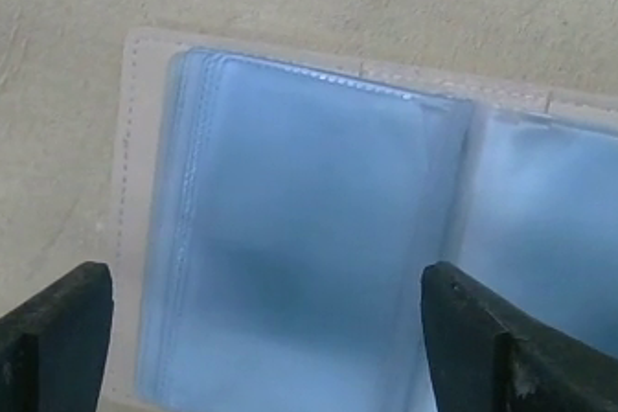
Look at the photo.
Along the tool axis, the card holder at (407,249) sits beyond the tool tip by 21 millimetres.
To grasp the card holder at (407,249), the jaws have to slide right.
